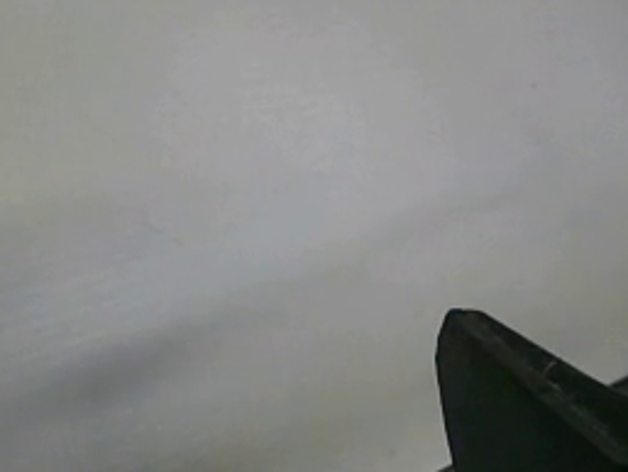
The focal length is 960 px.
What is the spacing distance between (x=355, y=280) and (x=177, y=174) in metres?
0.081

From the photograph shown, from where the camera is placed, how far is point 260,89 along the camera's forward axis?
0.327m

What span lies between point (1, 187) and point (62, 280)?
0.108 ft

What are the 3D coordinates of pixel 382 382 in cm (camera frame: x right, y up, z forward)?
(2.4, -5.3, 35.4)

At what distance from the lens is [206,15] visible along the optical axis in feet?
1.032

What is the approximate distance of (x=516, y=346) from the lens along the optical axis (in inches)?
5.04

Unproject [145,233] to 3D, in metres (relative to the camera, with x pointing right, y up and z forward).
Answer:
(-0.053, 0.001, 0.297)

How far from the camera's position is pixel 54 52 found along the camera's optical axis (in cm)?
28.1

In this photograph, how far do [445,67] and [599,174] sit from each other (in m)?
0.101

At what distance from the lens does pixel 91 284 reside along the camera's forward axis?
0.935ft

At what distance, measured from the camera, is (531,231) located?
0.410 m

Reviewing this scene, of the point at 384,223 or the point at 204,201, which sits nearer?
the point at 204,201

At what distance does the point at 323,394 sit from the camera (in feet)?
1.109

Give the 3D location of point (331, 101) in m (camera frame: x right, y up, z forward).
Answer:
(0.006, 0.048, 0.346)

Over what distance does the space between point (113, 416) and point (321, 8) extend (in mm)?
161

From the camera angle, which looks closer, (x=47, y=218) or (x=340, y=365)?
(x=47, y=218)

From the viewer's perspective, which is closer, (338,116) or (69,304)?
(69,304)

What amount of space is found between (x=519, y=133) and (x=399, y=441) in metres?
0.138

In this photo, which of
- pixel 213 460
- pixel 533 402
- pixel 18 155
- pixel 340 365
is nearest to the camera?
pixel 533 402

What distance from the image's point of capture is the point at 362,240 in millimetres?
352

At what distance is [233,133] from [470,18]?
127 millimetres

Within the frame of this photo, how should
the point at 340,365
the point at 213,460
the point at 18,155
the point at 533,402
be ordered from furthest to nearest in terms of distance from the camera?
the point at 340,365, the point at 213,460, the point at 18,155, the point at 533,402

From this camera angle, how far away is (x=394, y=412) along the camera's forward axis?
0.358 m
